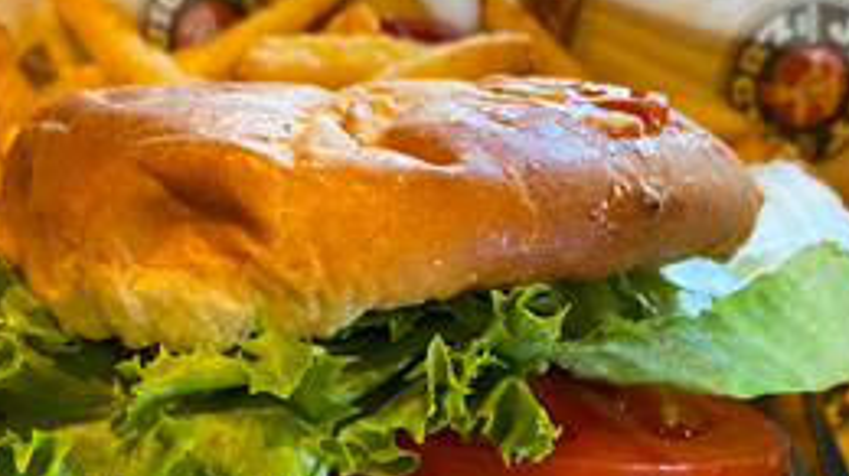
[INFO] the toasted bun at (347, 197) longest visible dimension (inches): 4
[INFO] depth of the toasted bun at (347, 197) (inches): 10
